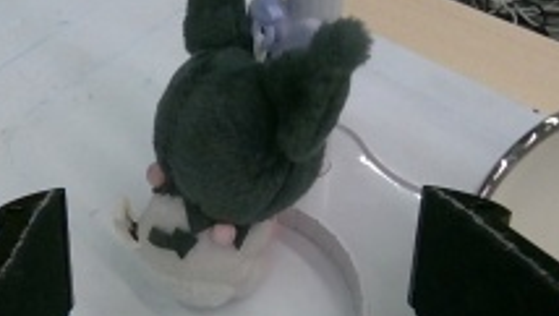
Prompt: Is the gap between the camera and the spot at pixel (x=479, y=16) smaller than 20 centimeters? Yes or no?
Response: No

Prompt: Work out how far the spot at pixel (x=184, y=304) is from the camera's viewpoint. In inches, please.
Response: 9 inches

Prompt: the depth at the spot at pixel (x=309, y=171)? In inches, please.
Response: 8 inches

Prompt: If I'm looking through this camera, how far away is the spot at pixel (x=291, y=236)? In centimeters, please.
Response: 26 centimeters

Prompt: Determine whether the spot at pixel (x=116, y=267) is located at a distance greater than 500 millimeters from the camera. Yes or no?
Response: No

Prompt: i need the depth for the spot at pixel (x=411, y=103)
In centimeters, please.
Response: 31 centimeters

